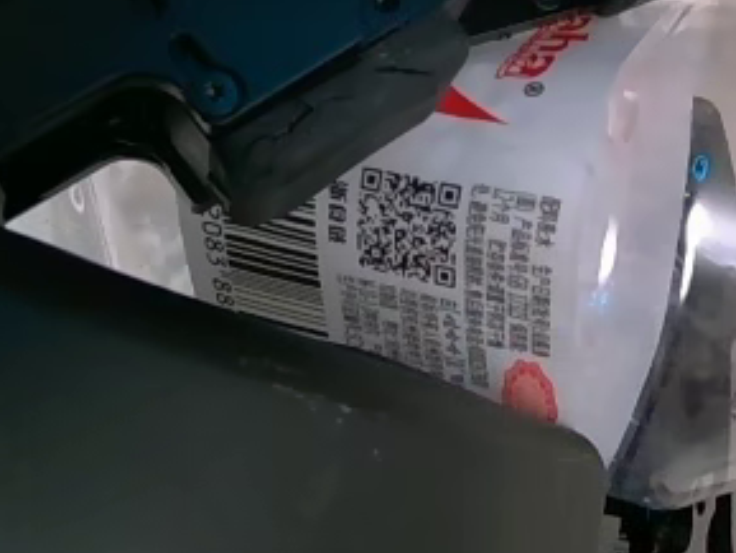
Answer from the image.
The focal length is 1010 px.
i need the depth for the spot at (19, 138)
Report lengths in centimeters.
7.4 centimeters, roughly.
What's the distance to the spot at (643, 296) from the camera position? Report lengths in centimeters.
It's 9.4 centimeters away.
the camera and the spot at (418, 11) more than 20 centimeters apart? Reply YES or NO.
NO
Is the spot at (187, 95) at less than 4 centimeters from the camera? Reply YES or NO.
NO
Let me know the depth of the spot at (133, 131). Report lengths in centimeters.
Close to 8.4 centimeters.
